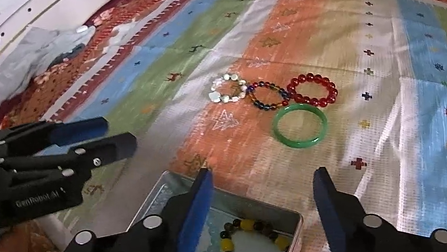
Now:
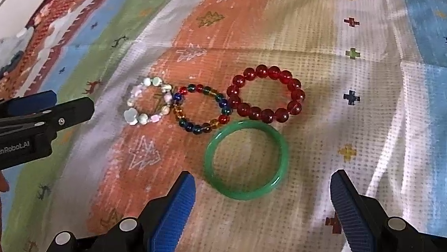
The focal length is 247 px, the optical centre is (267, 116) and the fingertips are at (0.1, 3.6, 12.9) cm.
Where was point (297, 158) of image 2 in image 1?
[332, 126]
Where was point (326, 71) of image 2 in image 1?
[351, 80]
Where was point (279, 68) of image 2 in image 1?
[321, 76]
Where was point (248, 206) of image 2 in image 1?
[301, 152]
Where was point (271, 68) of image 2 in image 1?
[316, 75]
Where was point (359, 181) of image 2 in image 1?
[371, 141]
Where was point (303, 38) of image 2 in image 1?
[336, 60]
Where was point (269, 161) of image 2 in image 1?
[315, 128]
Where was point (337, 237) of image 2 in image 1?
[358, 171]
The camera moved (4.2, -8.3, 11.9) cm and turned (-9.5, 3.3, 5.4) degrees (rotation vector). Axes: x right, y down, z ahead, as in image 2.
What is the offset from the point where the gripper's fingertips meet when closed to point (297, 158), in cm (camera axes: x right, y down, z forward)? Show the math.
In image 1: (332, 126)
Lens distortion: small
With the camera's turn undone = (332, 126) rotated by (9.5, -3.3, -5.4) degrees = (316, 80)
Shift in y = 80 − 158 = -78 px
Pixels from centre = 80 − 116 = -36 px
Depth = (focal length × move down − pixels from centre × move ahead) ÷ shift = (247 × (-8.3) − (-36) × 11.9) ÷ (-78) = (-2050.1 − (-428.4)) ÷ (-78) = -1621.7 ÷ (-78) = 20.8 cm
Right of the camera = (x − centre x) × depth ÷ focal length = (297 − 267) × 20.8 ÷ 247 = 2.5 cm
Down from the camera = (y − centre y) × depth ÷ focal length = (158 − 116) × 20.8 ÷ 247 = 3.5 cm
Offset = (right, down, depth) − fingertips = (2.5, 3.5, 20.8) − (0.1, 3.6, 12.9) = (2.4, -0.1, 7.9) cm
Between the fingers? no
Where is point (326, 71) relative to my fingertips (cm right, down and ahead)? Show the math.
In image 1: (351, 80)
Lens distortion: small
With the camera's turn undone = (351, 80) rotated by (9.5, -3.3, -5.4) degrees = (333, 30)
Shift in y = 30 − 71 = -41 px
Pixels from centre = 30 − 116 = -86 px
Depth = (focal length × move down − pixels from centre × move ahead) ÷ shift = (247 × (-8.3) − (-86) × 11.9) ÷ (-41) = (-2050.1 − (-1023.4)) ÷ (-41) = -1026.7 ÷ (-41) = 25.0 cm
Right of the camera ≈ 6.3 cm
Down from the camera ≈ -4.7 cm
Offset = (right, down, depth) − fingertips = (6.3, -4.7, 25.0) − (0.1, 3.6, 12.9) = (6.2, -8.3, 12.1) cm
Between the fingers? no
